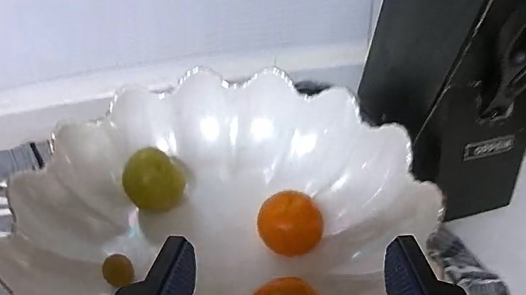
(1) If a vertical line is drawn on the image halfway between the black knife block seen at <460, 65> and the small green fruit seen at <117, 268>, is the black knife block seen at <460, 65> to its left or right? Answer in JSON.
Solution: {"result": "right"}
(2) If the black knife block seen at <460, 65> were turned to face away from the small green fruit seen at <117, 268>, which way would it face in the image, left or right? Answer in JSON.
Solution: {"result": "right"}
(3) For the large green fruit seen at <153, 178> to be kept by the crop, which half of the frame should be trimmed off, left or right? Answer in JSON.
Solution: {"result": "right"}
